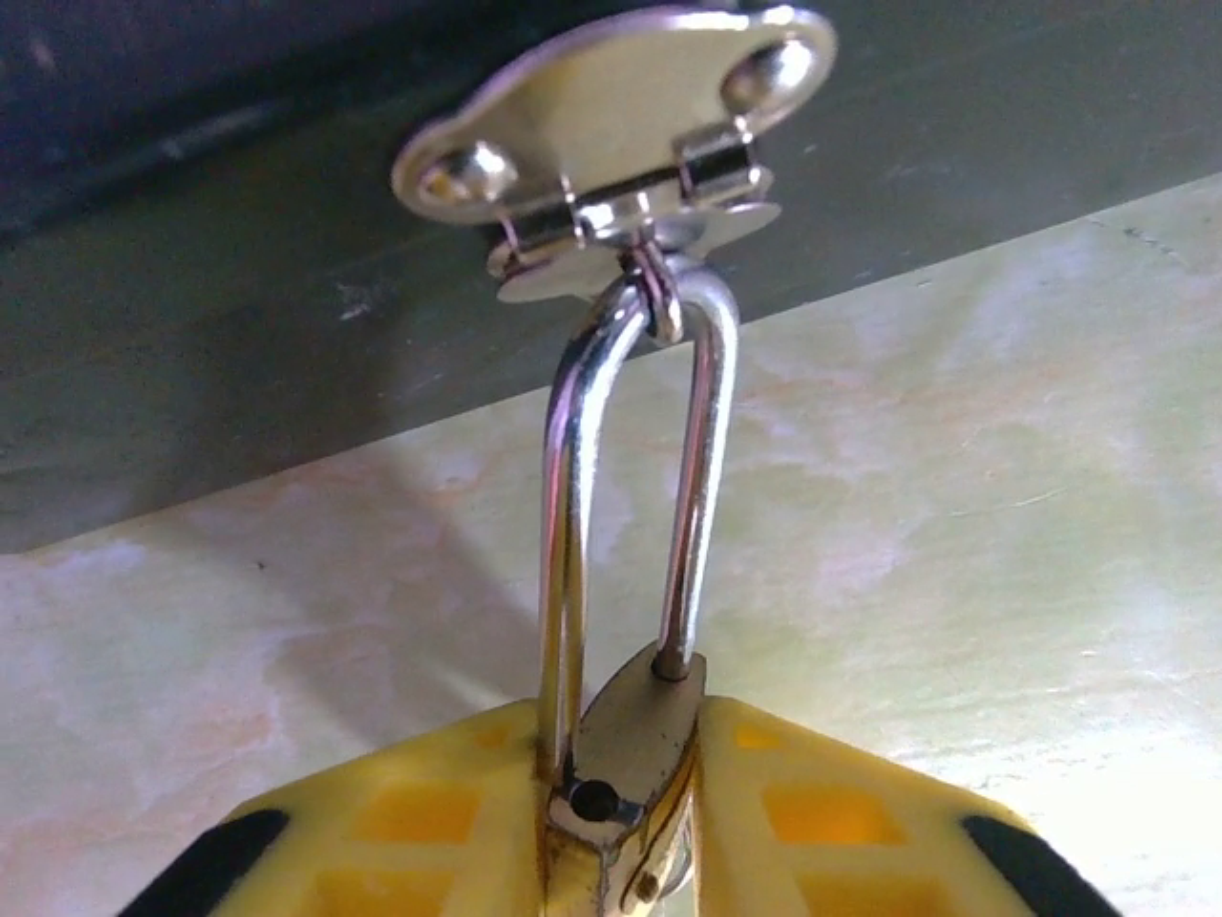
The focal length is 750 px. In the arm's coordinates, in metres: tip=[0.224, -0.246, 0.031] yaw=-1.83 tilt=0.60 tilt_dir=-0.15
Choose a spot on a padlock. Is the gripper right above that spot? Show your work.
Padlock: at (644, 726)
Going straight down, the gripper lands at: (619, 692)
Gap right in the image: about 0.004 m
Gap up in the image: about -0.002 m
Image right, in the arm's axes = (cos(yaw), sin(yaw)) = (cos(-1.83), sin(-1.83)) = (-0.256, -0.967)
Image up, in the arm's axes = (-sin(yaw), cos(yaw)) = (0.967, -0.256)
Move = gap right * image right + gap up * image up = 0.004 * (-0.256, -0.967) + (-0.002) * (0.967, -0.256) = (-0.003, -0.003) m
New position = tip + move = (0.224, -0.246) + (-0.003, -0.003) = (0.221, -0.249) m
Length of the move = sqrt((-0.003)^2 + (-0.003)^2) = 0.004 m
Lined up (within 0.02 m)? 0.004 < 0.02, so yes
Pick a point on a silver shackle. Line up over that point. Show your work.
Silver shackle: at (573, 478)
Going straight down, the gripper lands at: (619, 692)
Gap right in the image: about -0.002 m
Gap up in the image: about 0.025 m
Image right, in the arm's axes = (cos(yaw), sin(yaw)) = (cos(-1.83), sin(-1.83)) = (-0.256, -0.967)
Image up, in the arm's axes = (-sin(yaw), cos(yaw)) = (0.967, -0.256)
Move = gap right * image right + gap up * image up = -0.002 * (-0.256, -0.967) + 0.025 * (0.967, -0.256) = (0.025, -0.004) m
New position = tip + move = (0.224, -0.246) + (0.025, -0.004) = (0.249, -0.250) m
Length of the move = sqrt(0.025^2 + (-0.004)^2) = 0.025 m
Lined up before moving (within 0.02 m)? 0.025 >= 0.02, so no
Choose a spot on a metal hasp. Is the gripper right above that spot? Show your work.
Metal hasp: at (611, 115)
Going straight down, the gripper lands at: (619, 692)
Gap right in the image: about 0.003 m
Gap up in the image: about 0.048 m
Image right, in the arm's axes = (cos(yaw), sin(yaw)) = (cos(-1.83), sin(-1.83)) = (-0.256, -0.967)
Image up, in the arm's axes = (-sin(yaw), cos(yaw)) = (0.967, -0.256)
Move = gap right * image right + gap up * image up = 0.003 * (-0.256, -0.967) + 0.048 * (0.967, -0.256) = (0.046, -0.015) m
New position = tip + move = (0.224, -0.246) + (0.046, -0.015) = (0.270, -0.261) m
Length of the move = sqrt(0.046^2 + (-0.015)^2) = 0.048 m
Lined up (within 0.02 m)? 0.048 >= 0.02, so no
